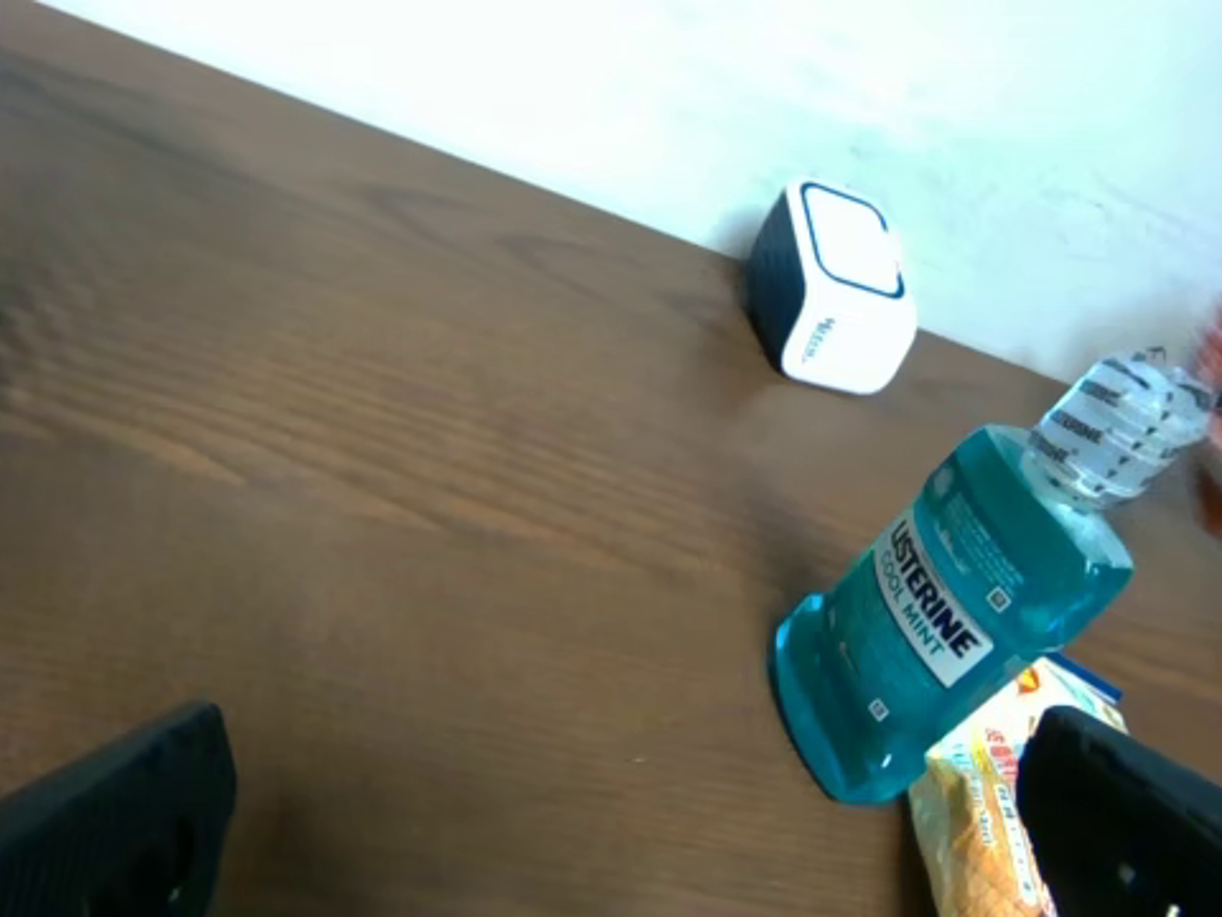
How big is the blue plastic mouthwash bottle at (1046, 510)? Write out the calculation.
Real size ≈ 17.8 cm
Opposite edges: (802, 756), (1185, 372)
Size in the image = √((1185 − 802)² + (756 − 372)²) = 542 px
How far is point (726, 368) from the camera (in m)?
0.504
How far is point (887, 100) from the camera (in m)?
0.566
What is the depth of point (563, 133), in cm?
56.5
